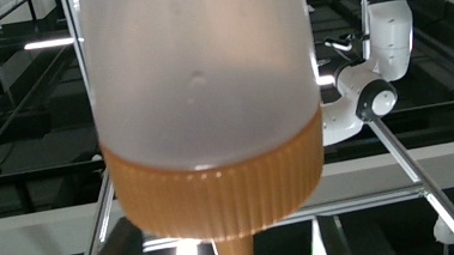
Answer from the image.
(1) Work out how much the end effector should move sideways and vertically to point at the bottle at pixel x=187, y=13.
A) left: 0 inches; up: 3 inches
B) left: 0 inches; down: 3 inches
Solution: A
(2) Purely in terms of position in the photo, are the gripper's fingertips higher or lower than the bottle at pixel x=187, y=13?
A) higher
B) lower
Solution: B
